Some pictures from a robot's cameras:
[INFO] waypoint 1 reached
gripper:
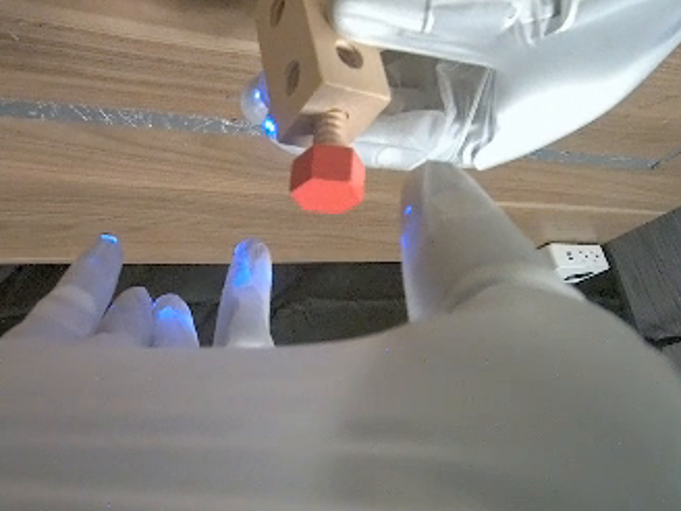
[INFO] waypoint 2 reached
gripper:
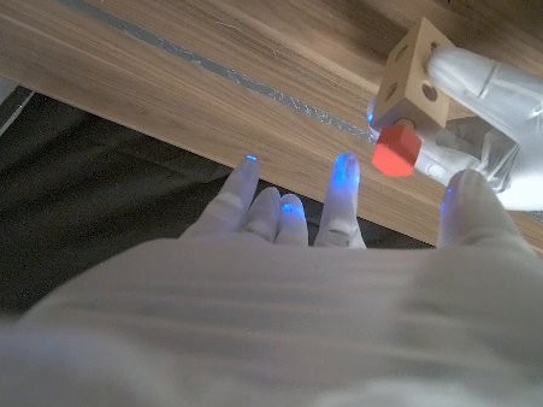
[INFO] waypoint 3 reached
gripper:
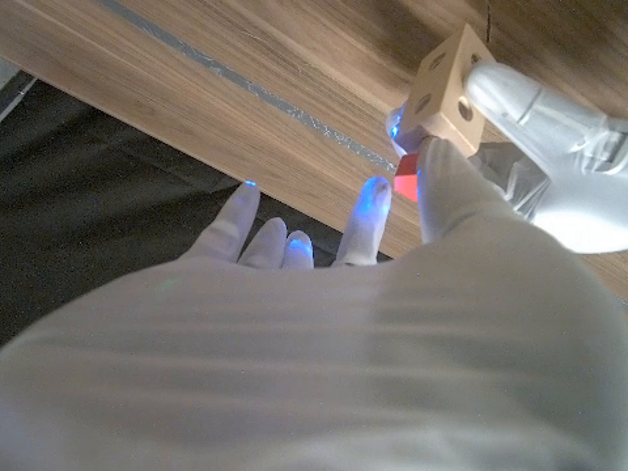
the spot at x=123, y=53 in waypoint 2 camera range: 41cm.
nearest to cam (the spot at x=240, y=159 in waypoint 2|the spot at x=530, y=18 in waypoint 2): The spot at x=530, y=18 in waypoint 2.
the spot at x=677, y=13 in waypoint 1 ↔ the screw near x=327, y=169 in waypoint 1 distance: 14cm.
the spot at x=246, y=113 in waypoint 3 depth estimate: 42cm.
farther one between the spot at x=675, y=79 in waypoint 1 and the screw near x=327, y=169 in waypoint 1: The spot at x=675, y=79 in waypoint 1.
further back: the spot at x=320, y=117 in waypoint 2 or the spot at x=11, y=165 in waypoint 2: The spot at x=11, y=165 in waypoint 2.
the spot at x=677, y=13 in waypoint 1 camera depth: 21cm.
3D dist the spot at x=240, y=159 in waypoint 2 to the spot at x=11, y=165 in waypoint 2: 38cm.
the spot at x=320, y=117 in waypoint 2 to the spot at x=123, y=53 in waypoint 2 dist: 28cm.
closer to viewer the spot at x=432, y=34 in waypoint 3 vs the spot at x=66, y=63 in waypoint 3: The spot at x=432, y=34 in waypoint 3.
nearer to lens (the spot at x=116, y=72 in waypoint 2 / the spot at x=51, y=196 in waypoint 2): The spot at x=116, y=72 in waypoint 2.
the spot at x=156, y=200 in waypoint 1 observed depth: 46cm.
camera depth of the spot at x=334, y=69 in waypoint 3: 32cm.
